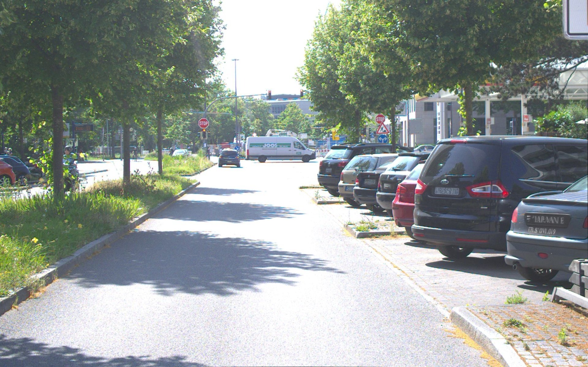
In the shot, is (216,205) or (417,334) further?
(216,205)

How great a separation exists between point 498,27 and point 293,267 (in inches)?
321

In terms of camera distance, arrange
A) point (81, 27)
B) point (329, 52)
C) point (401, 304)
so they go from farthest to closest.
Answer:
1. point (329, 52)
2. point (81, 27)
3. point (401, 304)

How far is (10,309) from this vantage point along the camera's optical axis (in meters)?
9.36

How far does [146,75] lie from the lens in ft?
64.3

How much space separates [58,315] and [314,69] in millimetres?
33435

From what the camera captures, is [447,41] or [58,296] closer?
[58,296]

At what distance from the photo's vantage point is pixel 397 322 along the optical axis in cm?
909

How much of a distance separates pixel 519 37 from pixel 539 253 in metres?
8.73

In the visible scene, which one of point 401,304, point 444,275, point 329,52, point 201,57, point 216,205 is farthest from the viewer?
point 329,52

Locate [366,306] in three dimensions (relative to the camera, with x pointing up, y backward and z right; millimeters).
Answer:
(-1189, -9892, 698)

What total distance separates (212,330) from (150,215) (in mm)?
12900

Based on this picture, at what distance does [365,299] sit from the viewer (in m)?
10.3

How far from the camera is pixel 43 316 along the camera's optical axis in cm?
917

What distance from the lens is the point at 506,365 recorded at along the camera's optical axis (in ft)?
24.1

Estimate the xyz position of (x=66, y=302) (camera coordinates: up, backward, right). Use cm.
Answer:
(-116, -998, -215)

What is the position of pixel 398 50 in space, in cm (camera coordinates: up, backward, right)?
(246, -2007, 204)

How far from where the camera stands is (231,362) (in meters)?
7.26

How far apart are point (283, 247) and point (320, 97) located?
2742 cm

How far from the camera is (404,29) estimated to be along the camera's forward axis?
20.1 meters

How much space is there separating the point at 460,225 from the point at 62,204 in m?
8.60

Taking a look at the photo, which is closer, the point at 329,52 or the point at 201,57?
the point at 201,57

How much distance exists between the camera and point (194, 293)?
10.6 m
